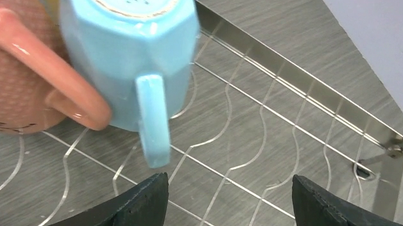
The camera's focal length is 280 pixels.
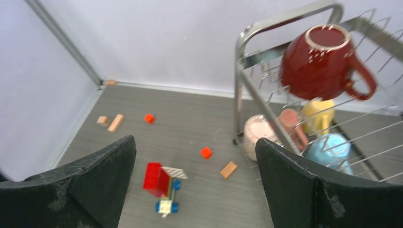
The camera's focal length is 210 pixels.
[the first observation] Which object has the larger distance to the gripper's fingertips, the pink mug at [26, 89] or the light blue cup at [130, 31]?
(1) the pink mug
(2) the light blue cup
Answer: (1) the pink mug
